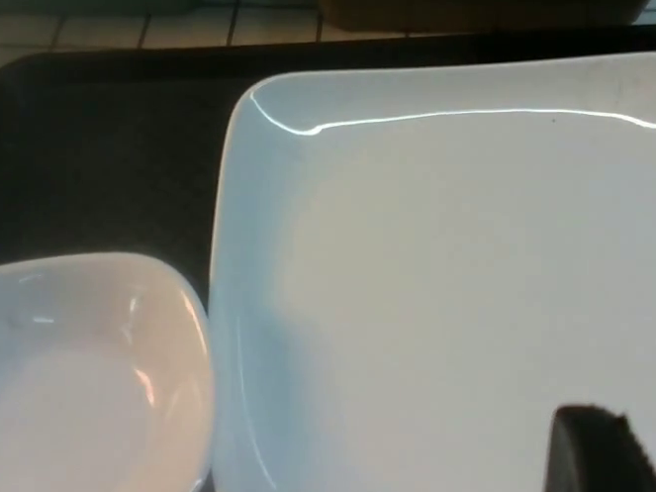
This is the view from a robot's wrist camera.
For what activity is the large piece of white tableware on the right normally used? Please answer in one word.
Serving
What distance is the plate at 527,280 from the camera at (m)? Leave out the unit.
0.39
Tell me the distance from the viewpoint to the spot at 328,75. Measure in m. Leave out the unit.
0.43
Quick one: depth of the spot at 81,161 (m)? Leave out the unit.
0.44
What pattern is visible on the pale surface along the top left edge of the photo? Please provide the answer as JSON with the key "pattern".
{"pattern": "dark lines"}
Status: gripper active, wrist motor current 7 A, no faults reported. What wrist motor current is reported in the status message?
The reported wrist motor current is 7 A.
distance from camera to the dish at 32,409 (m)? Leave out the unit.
0.36
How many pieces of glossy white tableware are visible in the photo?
There are two pieces of glossy white tableware visible.
